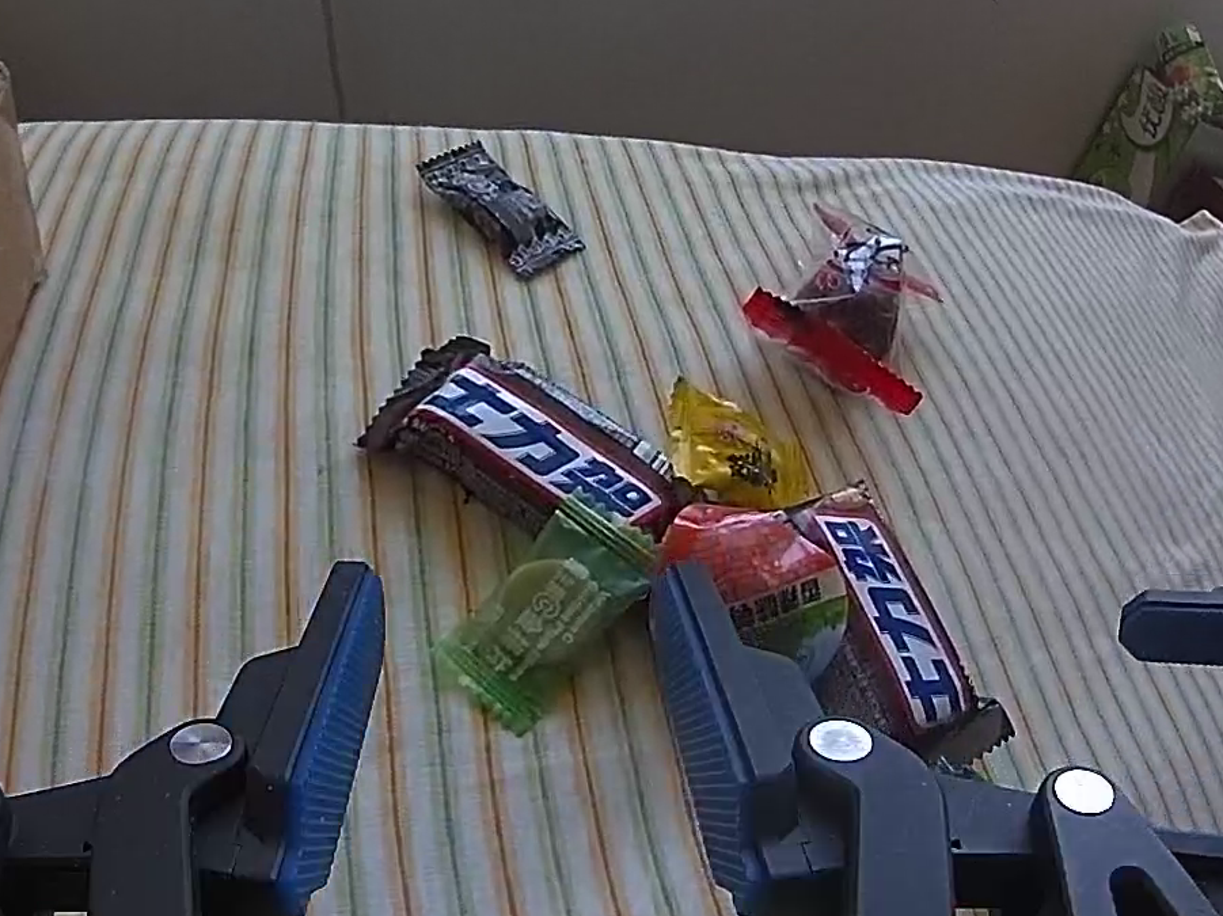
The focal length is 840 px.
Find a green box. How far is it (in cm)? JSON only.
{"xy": [1153, 105], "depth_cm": 72.7}
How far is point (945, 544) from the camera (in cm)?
20.3
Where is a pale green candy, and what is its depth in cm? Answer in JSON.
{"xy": [543, 623], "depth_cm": 16.0}
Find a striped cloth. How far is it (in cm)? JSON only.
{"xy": [399, 892], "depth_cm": 12.5}
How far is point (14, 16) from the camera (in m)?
0.518
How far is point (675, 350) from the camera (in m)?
0.233
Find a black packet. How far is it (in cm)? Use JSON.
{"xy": [498, 212], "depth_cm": 24.5}
